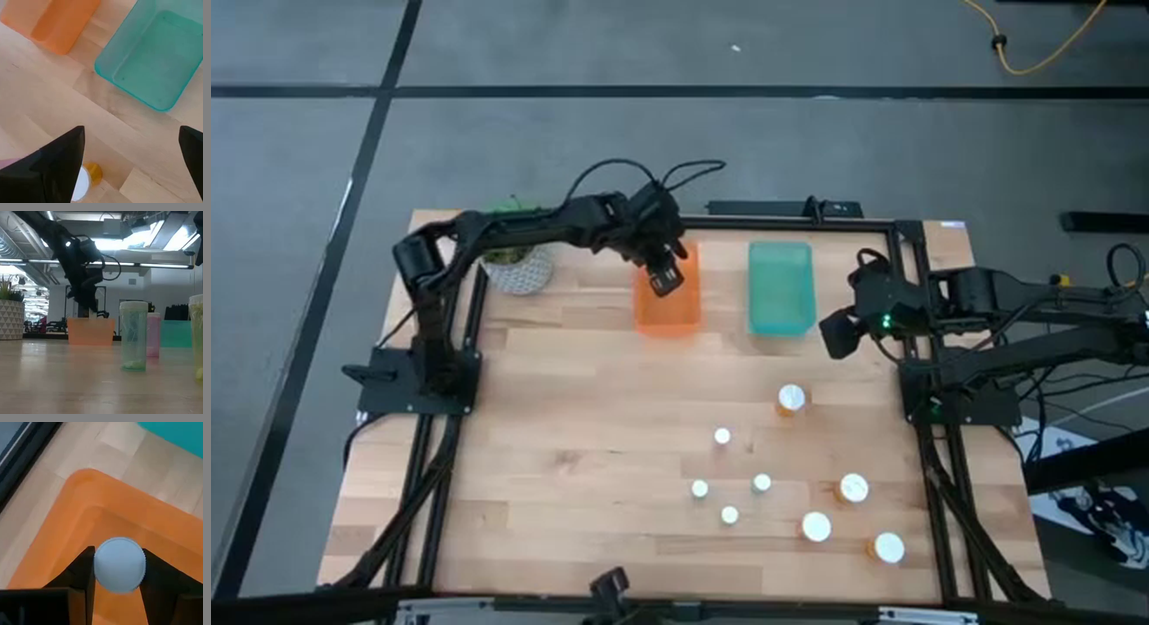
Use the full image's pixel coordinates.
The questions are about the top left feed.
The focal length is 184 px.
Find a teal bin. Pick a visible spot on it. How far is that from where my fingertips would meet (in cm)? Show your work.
Where the fingertips would meet: at (136, 132), depth ~ 10.9 cm
Teal bin: at (164, 50), depth ~ 31.8 cm
Ahead = object depth - fingertip depth = 31.8 - 10.9 = 20.9 cm
Right of the fingertips ~ 6.9 cm
Down from the fingertips ~ -10.5 cm
Straight-line distance = sqrt(ahead**2 + right**2 + down**2) = sqrt(20.9**2 + 6.9**2 + (-10.5)**2) = 24.4 cm
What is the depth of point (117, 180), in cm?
29.0
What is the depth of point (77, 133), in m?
0.090
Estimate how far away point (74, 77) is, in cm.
35.1
